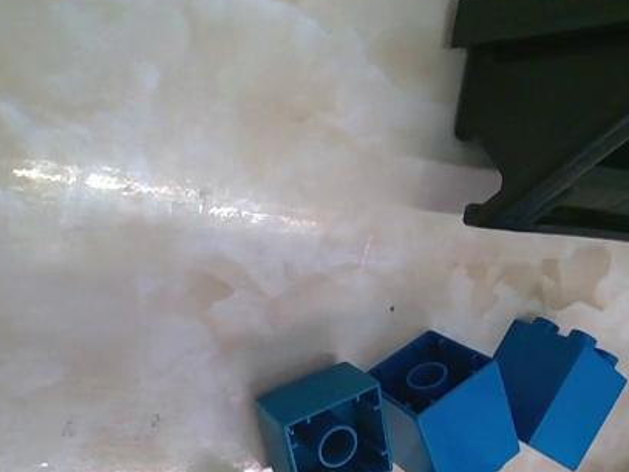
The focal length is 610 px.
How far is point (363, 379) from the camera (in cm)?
17.7
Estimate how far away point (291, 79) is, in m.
0.16
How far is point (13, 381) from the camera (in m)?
0.15
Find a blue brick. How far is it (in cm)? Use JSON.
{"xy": [323, 423], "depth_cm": 17.6}
